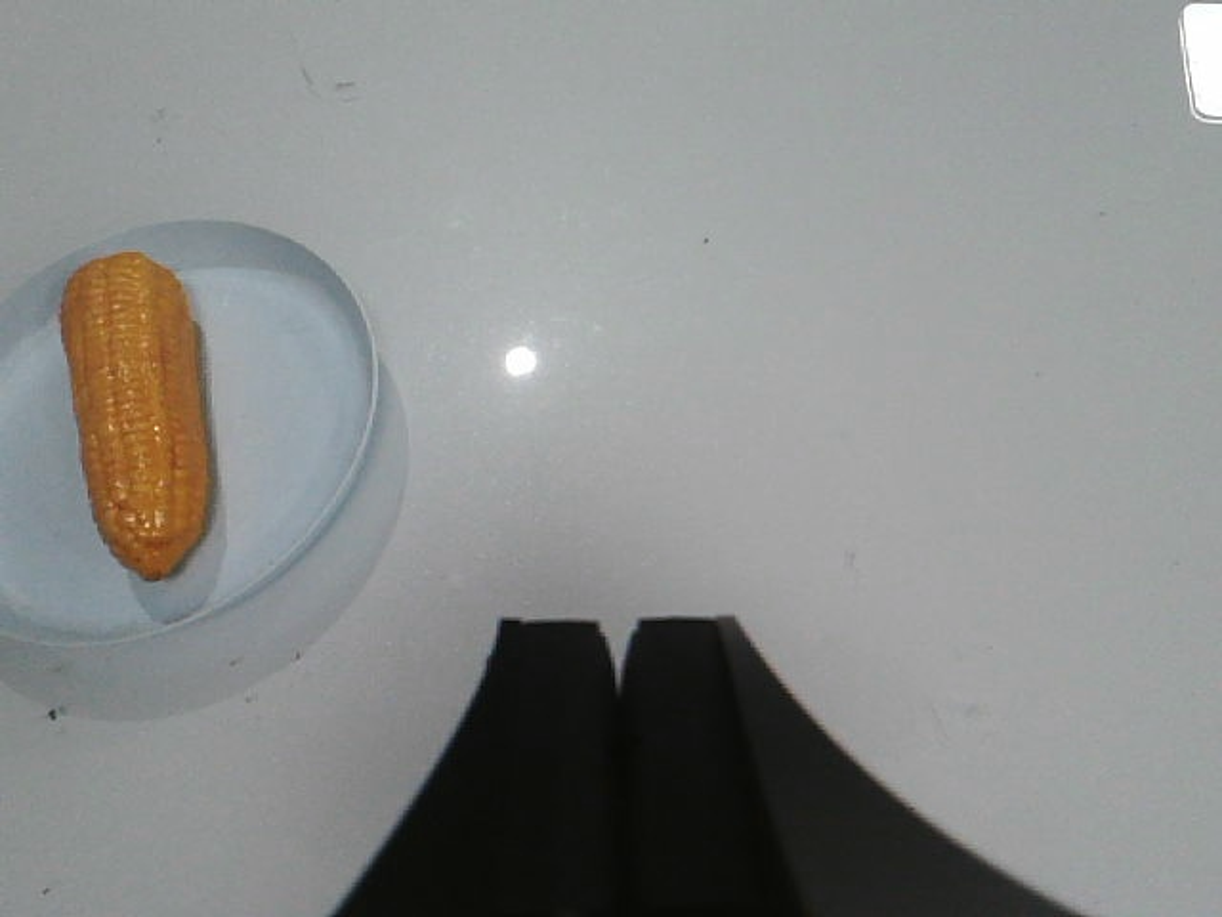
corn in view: yes
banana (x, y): banana not found
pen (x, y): pen not found
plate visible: yes
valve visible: no
